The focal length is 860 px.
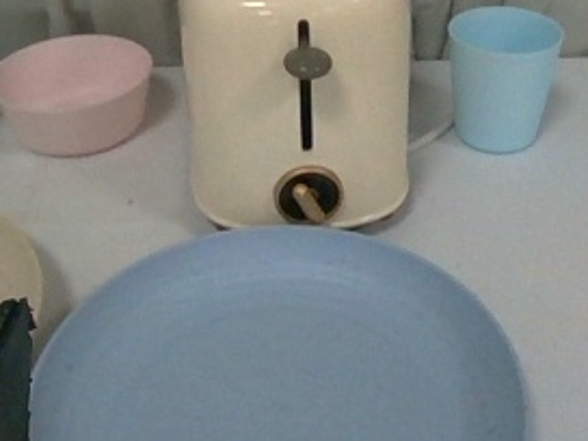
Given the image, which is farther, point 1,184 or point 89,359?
point 1,184

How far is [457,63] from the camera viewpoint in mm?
587

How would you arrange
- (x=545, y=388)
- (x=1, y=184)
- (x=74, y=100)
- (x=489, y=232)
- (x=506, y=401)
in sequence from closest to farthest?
1. (x=506, y=401)
2. (x=545, y=388)
3. (x=489, y=232)
4. (x=1, y=184)
5. (x=74, y=100)

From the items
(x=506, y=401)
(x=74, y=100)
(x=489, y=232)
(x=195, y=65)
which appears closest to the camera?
(x=506, y=401)

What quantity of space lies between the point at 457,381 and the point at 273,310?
10.5 centimetres

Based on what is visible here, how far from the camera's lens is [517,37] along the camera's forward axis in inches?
24.07

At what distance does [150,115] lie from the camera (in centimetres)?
65.5

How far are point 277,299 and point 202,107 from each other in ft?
0.377

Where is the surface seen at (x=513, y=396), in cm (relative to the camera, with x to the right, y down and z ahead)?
(10.0, 8.0, 40.8)

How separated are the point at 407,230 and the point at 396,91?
0.322ft

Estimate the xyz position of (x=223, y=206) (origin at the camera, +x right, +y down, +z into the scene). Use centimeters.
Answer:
(-4.2, -0.9, 51.1)

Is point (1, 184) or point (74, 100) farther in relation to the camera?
point (74, 100)

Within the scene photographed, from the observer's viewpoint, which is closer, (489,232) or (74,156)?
(489,232)

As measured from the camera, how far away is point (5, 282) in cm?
48.8

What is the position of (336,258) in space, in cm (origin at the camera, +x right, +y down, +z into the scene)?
(2.3, 2.0, 49.0)

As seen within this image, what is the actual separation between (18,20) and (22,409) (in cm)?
64.1

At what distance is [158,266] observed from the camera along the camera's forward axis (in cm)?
47.7

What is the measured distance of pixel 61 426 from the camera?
40.9 cm

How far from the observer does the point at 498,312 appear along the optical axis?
481 mm

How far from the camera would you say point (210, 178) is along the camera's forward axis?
1.661ft

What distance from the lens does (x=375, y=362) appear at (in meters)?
0.446

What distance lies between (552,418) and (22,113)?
384mm

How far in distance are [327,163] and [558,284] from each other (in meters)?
0.148
